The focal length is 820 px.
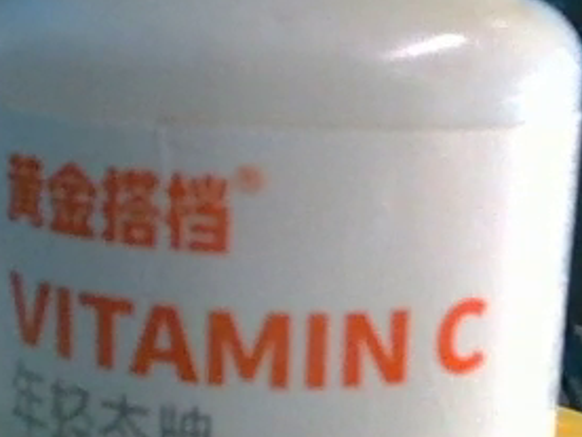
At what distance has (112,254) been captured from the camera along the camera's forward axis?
48 millimetres

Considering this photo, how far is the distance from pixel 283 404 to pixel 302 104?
1.7cm

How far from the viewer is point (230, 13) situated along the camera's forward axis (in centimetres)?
4.5

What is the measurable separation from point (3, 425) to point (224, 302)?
0.062 ft

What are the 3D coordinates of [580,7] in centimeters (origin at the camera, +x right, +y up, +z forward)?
(20.3, 14.8, 57.5)

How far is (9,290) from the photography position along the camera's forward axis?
52mm

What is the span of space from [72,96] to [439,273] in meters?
0.02

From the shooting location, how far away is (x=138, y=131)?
0.05 metres

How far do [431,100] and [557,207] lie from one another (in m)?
0.01

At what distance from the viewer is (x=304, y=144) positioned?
4.6 cm

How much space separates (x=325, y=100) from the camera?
45mm

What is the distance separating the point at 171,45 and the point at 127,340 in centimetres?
1.7

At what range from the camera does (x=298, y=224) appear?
0.05 m

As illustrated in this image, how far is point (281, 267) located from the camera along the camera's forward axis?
4.7cm

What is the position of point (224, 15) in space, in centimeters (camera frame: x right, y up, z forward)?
(-0.4, 1.1, 4.5)

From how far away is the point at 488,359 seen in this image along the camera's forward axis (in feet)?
0.17

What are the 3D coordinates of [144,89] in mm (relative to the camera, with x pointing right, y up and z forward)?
(-8, 7, 46)

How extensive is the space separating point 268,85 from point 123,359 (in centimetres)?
1.8
